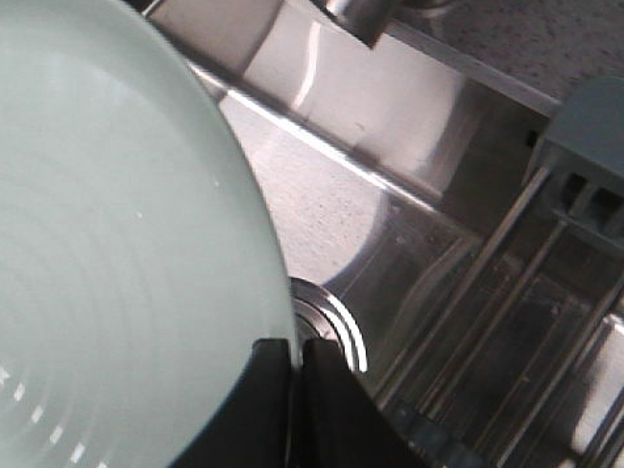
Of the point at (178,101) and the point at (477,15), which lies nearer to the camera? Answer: point at (178,101)
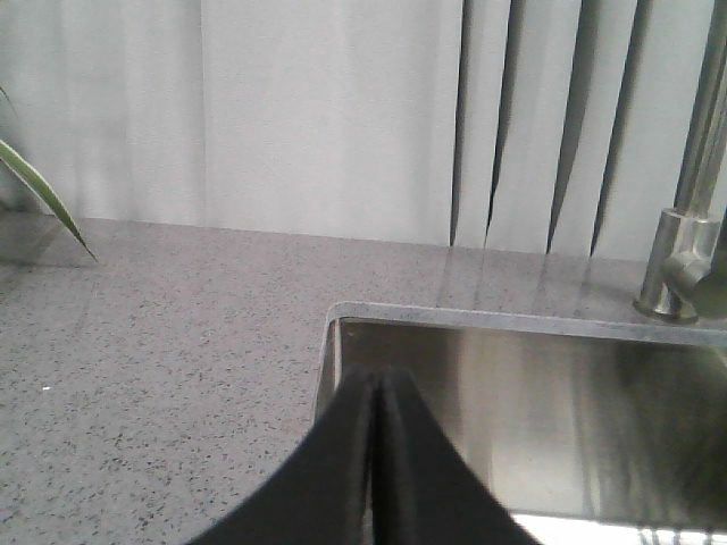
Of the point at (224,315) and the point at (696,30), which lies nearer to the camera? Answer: point at (224,315)
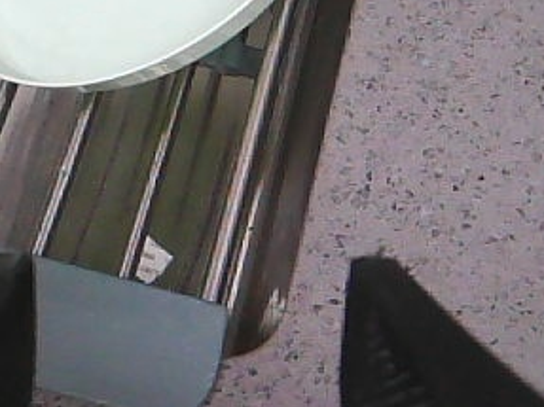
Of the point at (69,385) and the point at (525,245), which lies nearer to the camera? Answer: point at (69,385)
